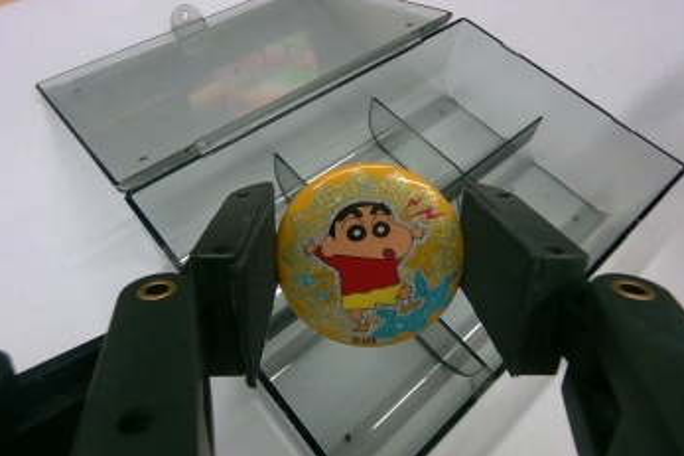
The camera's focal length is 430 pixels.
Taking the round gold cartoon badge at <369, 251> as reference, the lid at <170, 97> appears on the left side in the photo.
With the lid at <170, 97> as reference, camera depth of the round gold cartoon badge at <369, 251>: closer.
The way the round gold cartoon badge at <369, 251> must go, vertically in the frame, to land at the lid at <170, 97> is up.
